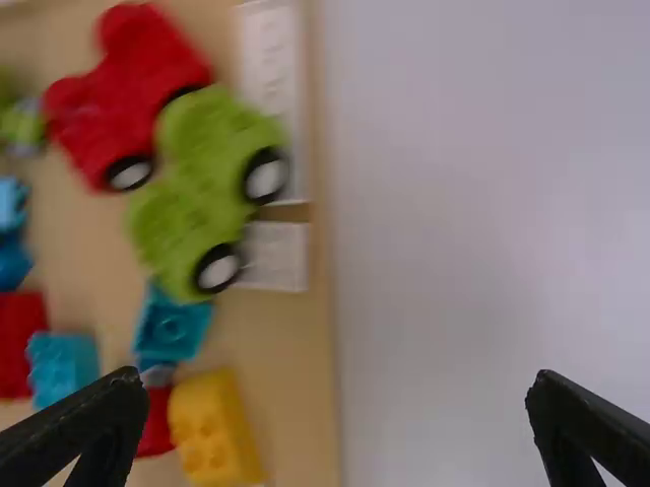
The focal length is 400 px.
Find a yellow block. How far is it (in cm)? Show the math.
Location: (214, 429)
Endpoints: (174, 445), (249, 422)
Span in the image = sqrt((249 - 174)^2 + (445 - 422)^2) = 78 px
Actual span: about 3.9 cm
Distance = focal length * actual span / span in the image = 400 * 3.9 / 78 = 20.0 cm
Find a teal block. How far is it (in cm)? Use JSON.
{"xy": [171, 323], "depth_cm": 20.3}
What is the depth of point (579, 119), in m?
0.160
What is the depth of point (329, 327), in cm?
19.6
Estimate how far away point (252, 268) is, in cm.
19.5
